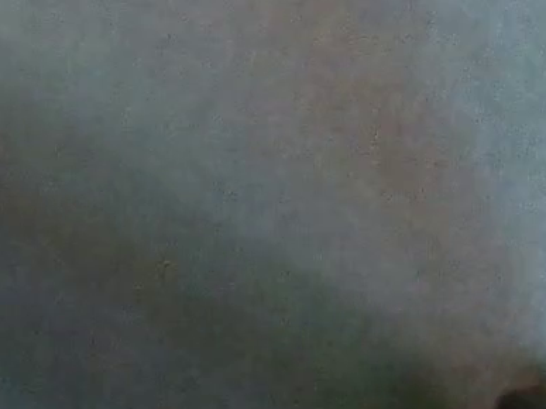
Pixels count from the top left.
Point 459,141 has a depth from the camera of 5.5in.
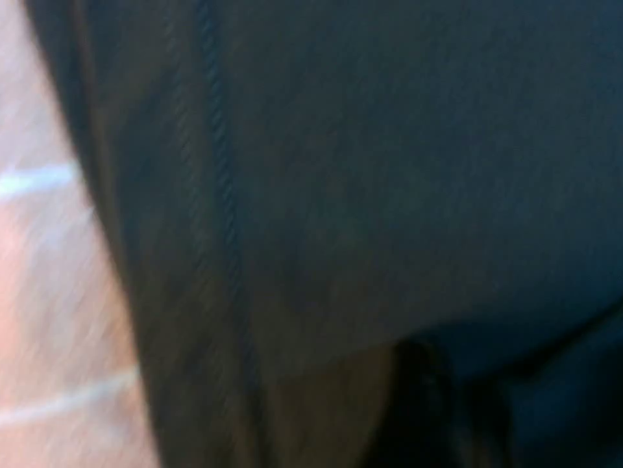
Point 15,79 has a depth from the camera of 4.2in.
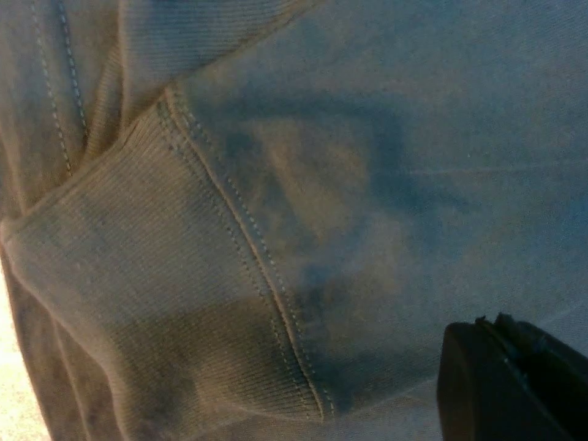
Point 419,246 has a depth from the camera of 6.8in.
